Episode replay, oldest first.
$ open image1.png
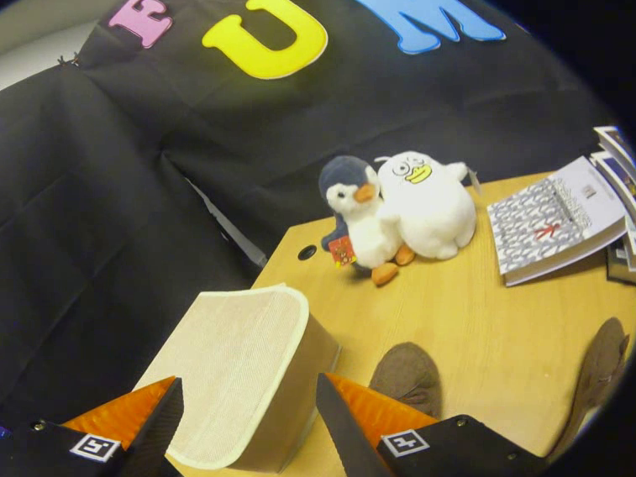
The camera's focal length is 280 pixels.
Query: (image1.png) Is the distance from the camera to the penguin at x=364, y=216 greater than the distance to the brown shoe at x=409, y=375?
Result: yes
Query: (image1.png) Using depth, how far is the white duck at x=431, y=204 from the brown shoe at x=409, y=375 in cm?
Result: 27.6
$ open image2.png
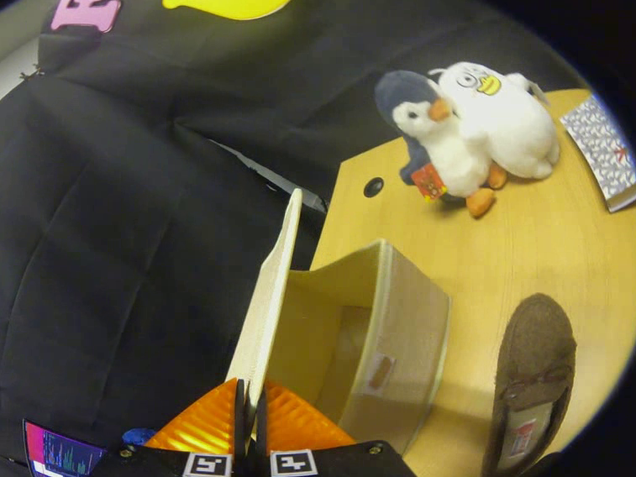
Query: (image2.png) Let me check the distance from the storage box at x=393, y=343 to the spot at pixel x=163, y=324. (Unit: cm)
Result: 75.4
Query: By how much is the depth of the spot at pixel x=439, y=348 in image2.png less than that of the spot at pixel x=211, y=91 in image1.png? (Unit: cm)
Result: 42.8
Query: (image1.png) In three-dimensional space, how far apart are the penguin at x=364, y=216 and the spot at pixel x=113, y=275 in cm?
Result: 81.4
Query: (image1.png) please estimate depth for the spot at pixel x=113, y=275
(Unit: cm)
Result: 72.3
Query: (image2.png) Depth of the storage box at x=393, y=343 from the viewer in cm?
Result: 20.7
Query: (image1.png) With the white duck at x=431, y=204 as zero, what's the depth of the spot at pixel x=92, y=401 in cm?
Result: 12.3
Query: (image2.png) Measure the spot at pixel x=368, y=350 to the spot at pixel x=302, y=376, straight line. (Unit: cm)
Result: 22.2
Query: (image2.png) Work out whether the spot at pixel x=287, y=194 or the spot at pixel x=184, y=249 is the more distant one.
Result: spot at pixel x=287, y=194
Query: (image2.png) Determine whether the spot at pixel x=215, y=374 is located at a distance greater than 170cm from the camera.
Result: no
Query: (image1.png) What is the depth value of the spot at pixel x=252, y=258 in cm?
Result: 118.9
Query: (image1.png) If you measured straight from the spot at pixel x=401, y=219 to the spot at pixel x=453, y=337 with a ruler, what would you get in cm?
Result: 21.7
